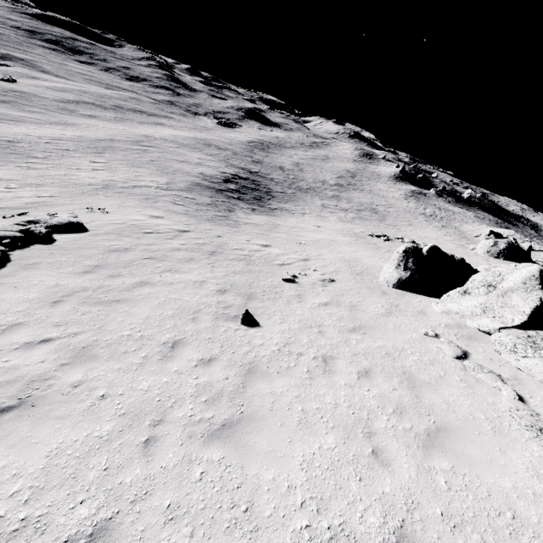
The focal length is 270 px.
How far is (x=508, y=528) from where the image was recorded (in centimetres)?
416

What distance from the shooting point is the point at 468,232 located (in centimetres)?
5312

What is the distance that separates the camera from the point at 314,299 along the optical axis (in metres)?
11.6

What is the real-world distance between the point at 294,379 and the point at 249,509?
9.92 ft

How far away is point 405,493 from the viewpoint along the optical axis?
453 cm

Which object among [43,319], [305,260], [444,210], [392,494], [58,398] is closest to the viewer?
[392,494]

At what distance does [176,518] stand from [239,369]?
326 centimetres

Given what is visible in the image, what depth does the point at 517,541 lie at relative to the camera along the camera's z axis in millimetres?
4004

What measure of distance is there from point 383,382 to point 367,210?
5551cm

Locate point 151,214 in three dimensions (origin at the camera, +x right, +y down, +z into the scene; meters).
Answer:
(-8.51, -4.06, 19.25)

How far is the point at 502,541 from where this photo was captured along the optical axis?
3992mm

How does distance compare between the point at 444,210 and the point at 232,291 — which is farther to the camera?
the point at 444,210

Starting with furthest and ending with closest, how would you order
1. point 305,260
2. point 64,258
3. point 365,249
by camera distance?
point 365,249, point 305,260, point 64,258

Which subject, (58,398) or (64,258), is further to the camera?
(64,258)

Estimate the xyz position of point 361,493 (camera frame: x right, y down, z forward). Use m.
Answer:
(1.47, 3.64, 4.45)

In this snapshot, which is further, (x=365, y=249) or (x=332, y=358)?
(x=365, y=249)

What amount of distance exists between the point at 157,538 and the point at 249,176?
166 feet

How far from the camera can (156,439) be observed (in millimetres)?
4934

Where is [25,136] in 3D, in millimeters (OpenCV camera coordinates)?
(-31183, -17181, 34469)

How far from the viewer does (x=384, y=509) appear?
4.27 meters

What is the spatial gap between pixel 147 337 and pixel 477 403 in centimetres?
862

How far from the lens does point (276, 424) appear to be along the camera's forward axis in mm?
5523

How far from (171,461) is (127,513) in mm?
861
